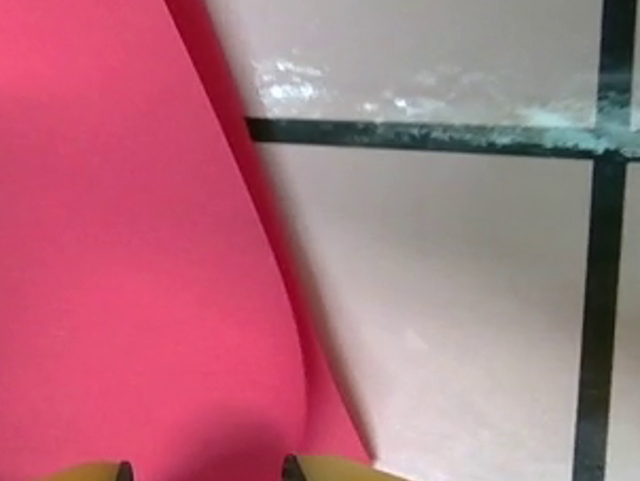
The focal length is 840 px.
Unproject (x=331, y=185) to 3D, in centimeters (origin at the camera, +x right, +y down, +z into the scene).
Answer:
(0.2, -0.8, 12.9)

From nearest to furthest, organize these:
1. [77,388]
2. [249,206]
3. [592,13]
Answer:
[592,13], [249,206], [77,388]

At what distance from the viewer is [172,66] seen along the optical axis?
13.5 cm

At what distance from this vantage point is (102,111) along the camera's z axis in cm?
14.2

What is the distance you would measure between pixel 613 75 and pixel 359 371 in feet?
0.183

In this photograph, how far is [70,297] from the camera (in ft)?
0.506

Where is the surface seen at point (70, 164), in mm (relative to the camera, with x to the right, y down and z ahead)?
(-45, -14, 148)

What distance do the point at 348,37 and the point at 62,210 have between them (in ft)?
0.209

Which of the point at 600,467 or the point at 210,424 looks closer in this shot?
the point at 600,467

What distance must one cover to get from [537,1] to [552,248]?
32 millimetres

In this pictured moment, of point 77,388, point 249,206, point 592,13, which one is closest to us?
point 592,13

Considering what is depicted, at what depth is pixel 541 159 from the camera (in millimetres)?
115

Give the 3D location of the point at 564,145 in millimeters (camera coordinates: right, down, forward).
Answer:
(31, -12, 114)

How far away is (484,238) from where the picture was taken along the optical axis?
120 millimetres

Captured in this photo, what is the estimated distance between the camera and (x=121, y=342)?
0.495ft

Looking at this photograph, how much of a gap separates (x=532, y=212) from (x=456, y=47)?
0.024 metres

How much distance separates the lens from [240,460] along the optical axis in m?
0.144

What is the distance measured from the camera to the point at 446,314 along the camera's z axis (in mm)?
125

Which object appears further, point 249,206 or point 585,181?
point 249,206

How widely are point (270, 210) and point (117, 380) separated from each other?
0.047 metres

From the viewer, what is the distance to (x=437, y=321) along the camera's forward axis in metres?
0.126

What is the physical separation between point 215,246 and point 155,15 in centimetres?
3.9

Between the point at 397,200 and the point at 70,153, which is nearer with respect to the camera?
the point at 397,200
